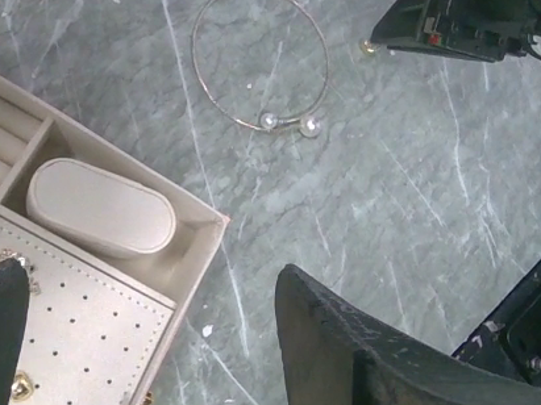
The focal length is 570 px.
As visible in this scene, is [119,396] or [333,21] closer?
[119,396]

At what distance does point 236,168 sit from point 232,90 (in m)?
0.057

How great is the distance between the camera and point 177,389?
346 millimetres

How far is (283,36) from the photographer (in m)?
0.427

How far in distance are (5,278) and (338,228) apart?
32.0 cm

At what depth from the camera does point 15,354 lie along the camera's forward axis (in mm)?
128

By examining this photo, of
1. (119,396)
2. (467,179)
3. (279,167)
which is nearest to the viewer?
(119,396)

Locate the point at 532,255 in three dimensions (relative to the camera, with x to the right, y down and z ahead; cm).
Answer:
(21.1, 4.4, 50.8)

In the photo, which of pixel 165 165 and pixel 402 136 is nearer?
pixel 165 165

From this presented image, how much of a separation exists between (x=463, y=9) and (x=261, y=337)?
240mm

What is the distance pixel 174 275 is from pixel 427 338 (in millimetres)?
234

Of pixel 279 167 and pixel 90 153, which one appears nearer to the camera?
pixel 90 153

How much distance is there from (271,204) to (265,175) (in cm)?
2.1

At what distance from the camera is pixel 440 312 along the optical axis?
0.452 metres

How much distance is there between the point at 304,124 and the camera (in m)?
0.418

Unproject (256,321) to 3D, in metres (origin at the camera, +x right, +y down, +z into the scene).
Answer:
(-0.011, 0.079, 0.379)

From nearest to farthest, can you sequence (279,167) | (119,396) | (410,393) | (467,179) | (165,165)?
(410,393), (119,396), (165,165), (279,167), (467,179)

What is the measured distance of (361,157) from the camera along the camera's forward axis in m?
0.442

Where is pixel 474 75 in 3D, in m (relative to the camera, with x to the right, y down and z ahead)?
(0.168, -0.107, 0.512)

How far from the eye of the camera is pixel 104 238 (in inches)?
10.07

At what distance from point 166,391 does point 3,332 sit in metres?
0.241

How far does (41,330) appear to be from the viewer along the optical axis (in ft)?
0.799

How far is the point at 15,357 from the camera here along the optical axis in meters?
0.129
